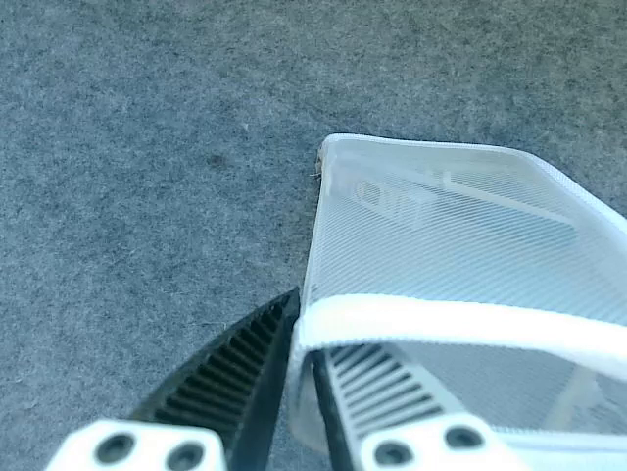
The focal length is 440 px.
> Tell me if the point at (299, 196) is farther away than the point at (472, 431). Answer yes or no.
Yes
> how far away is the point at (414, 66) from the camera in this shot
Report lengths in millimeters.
292 millimeters
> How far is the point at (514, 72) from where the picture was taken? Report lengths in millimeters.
286 millimeters
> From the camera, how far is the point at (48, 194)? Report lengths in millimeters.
295 millimeters
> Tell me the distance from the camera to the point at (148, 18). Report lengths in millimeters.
312 millimeters
